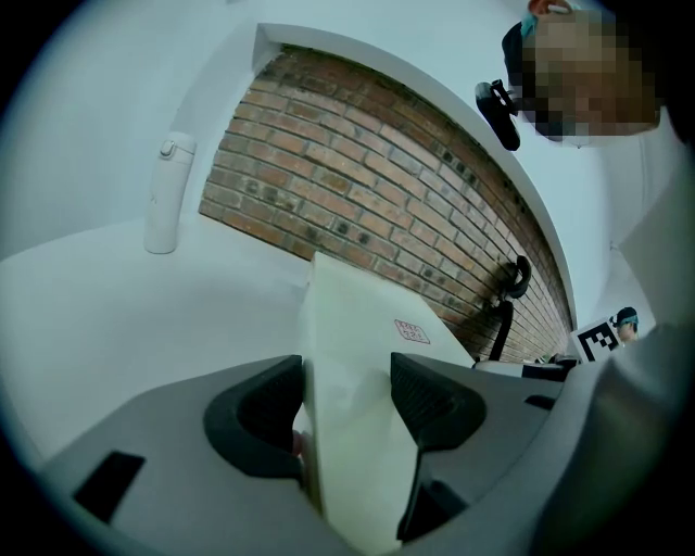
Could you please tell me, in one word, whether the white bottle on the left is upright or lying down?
Upright
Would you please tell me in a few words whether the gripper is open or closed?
Partly open, around a pale object
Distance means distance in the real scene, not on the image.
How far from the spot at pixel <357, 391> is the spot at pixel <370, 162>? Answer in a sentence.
Measured point to point, the spot at pixel <370, 162> and the spot at pixel <357, 391> are 59.3 cm apart.
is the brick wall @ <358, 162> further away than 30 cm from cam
Yes
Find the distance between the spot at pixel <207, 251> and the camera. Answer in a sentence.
The spot at pixel <207, 251> lies at roughly 32.7 cm from the camera.
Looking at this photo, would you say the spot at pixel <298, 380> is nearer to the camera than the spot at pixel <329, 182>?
Yes
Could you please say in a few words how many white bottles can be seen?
Just one bottle
